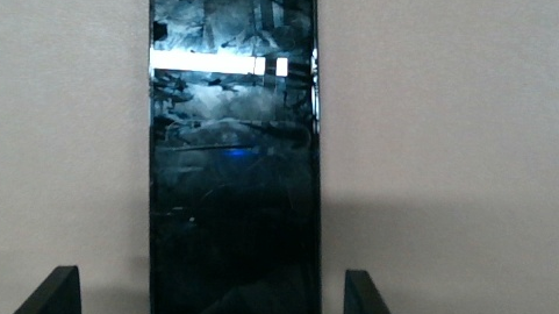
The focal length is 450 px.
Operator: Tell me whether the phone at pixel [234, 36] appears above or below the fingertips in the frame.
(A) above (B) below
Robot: (A) above
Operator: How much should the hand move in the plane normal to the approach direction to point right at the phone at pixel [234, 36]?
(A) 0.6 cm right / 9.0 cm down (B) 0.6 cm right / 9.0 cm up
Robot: (B) 0.6 cm right / 9.0 cm up
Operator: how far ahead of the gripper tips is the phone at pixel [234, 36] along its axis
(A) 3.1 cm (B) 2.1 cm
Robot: (A) 3.1 cm
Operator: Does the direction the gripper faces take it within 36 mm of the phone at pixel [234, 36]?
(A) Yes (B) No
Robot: (B) No
